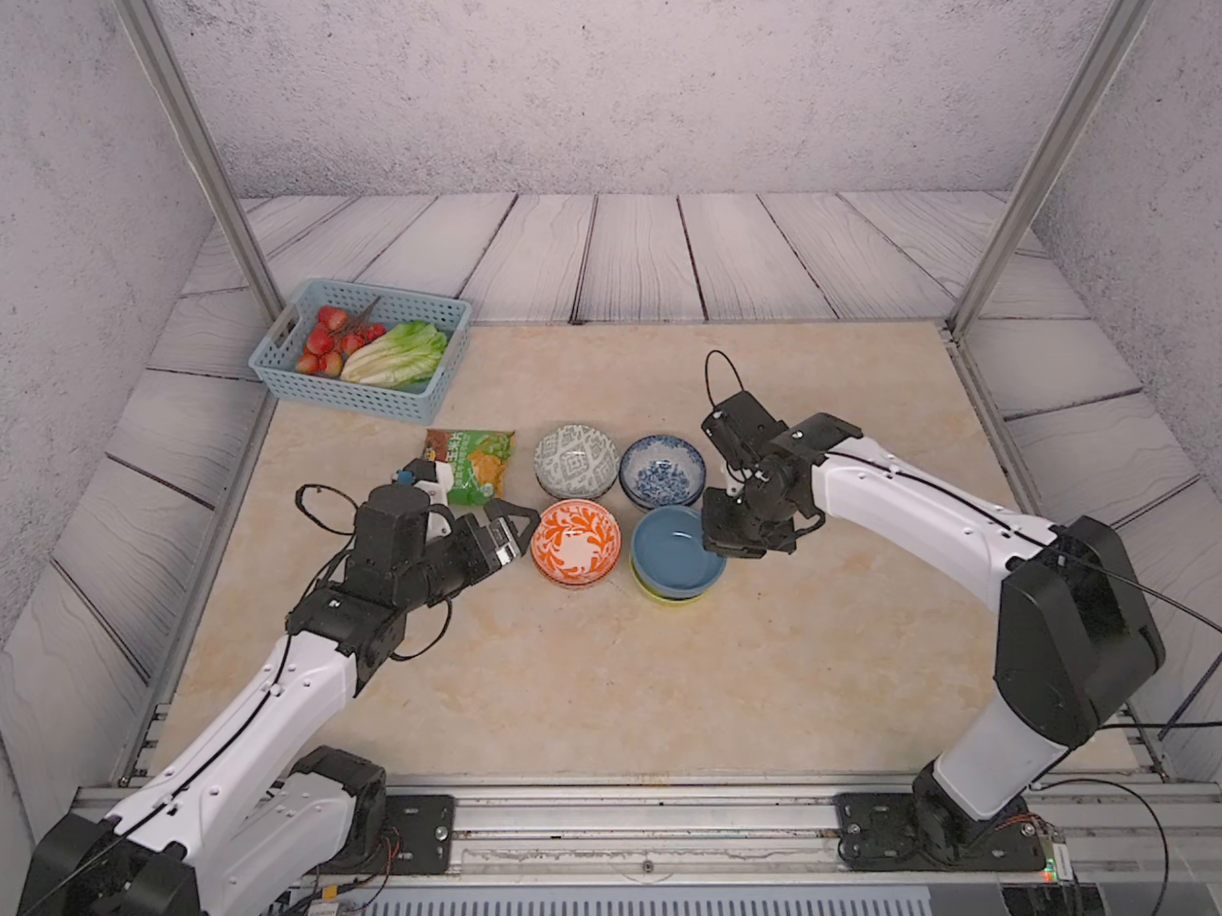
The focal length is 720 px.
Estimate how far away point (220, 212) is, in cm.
106.2
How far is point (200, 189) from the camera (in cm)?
103.1
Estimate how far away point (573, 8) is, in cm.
88.1
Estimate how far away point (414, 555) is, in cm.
65.8
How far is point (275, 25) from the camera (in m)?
0.90
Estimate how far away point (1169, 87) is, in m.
0.83
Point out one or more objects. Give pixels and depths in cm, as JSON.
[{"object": "green geometric pattern bowl", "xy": [575, 462], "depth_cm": 102.0}, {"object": "red strawberries", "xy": [336, 334], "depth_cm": 116.7}, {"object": "green lettuce", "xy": [408, 357], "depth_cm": 110.8}, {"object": "aluminium front rail", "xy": [650, 836], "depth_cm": 75.7}]
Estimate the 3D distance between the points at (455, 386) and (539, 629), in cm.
43.0
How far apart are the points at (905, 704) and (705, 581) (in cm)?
27.0
